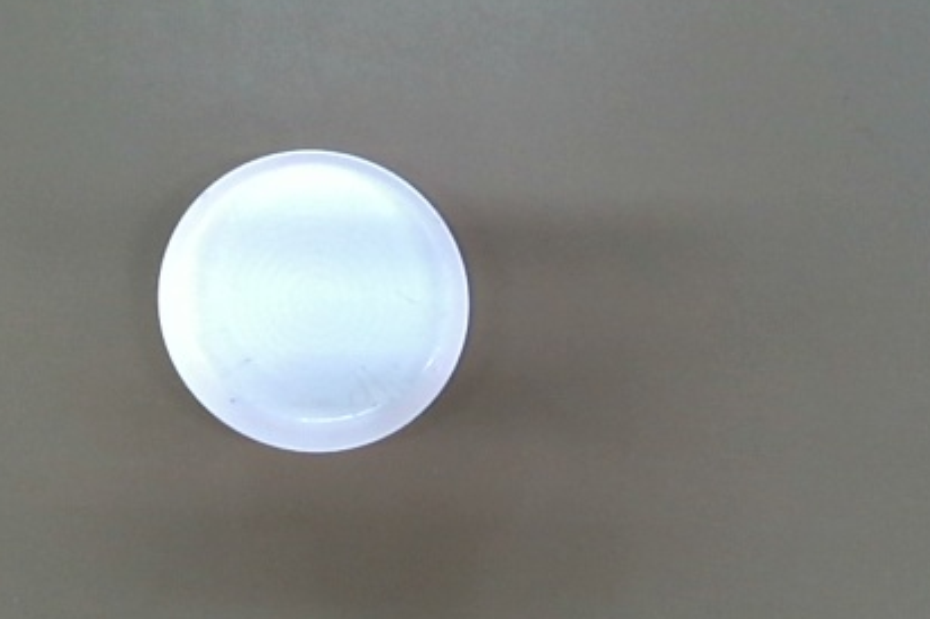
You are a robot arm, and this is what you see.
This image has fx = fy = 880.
**Question:** Could a parallel gripper set to 43cm close around the pink plate located at (314, 301)?
**Answer:** Yes

